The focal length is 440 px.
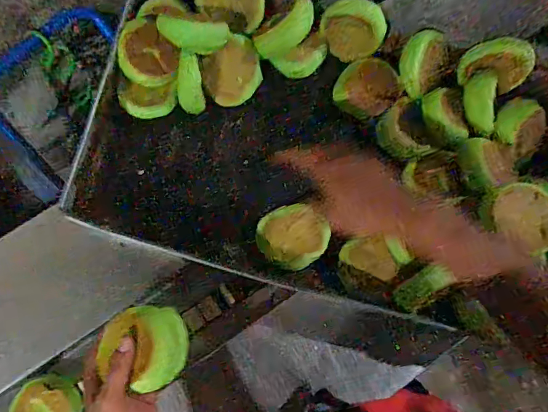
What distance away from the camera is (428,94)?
0.61m

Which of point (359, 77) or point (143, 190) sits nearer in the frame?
point (143, 190)

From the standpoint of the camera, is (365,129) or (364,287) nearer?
(364,287)

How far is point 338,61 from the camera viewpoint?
641 mm

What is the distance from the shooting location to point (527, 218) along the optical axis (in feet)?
1.71

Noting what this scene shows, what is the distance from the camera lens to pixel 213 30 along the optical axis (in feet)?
1.95

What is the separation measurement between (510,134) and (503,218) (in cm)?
12.9

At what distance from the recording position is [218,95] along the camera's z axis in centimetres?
62.0

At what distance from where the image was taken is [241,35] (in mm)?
609

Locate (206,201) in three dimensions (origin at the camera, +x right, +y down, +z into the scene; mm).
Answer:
(-91, -6, 581)

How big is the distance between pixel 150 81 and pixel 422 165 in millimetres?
377

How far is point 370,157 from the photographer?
618 millimetres

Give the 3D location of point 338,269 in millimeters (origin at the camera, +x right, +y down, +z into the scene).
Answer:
(79, 80, 555)

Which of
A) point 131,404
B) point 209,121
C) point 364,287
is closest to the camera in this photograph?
point 131,404

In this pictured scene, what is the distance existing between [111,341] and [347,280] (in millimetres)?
289

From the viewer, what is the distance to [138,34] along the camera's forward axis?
578 mm

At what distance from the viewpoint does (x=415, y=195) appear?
590mm

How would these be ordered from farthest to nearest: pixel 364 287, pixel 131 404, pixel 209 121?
pixel 209 121 → pixel 364 287 → pixel 131 404

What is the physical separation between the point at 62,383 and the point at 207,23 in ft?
1.67

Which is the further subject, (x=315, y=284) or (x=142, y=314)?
(x=315, y=284)

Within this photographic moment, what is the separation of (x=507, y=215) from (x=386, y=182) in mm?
144

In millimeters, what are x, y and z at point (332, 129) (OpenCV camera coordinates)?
(79, -106, 633)

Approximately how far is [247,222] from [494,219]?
289 mm
